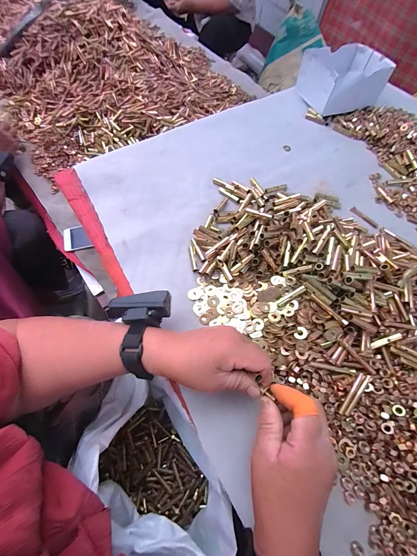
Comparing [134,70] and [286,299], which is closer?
[286,299]

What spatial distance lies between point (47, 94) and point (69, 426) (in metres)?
1.01

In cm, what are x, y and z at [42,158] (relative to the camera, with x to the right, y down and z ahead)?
(-50.1, -36.0, 78.1)

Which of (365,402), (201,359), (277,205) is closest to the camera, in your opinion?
(201,359)

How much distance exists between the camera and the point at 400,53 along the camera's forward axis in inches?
47.07

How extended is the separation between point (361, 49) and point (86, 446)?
3.149 feet

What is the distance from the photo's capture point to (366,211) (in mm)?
496

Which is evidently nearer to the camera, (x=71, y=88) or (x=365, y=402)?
(x=365, y=402)

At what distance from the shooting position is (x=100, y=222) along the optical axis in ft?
1.43

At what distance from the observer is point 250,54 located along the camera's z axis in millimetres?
1830

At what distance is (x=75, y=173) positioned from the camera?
47.7cm

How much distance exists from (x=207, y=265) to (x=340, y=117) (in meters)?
0.50

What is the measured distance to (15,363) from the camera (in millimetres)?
283

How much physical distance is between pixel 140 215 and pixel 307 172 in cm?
34.8

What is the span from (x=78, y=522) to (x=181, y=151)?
0.57 metres

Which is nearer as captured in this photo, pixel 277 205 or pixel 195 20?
pixel 277 205

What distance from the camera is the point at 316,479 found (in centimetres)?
21.4

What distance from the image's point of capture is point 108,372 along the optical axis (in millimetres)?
295

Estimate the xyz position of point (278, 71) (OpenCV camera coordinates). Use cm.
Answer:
(39.4, -116.1, 146.0)

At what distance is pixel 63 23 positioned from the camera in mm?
862

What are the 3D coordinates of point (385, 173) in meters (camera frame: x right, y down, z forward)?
(0.362, -0.213, 0.531)

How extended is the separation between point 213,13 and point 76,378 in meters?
1.79

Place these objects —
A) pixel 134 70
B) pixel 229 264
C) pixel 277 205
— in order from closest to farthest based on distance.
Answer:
pixel 229 264 < pixel 277 205 < pixel 134 70
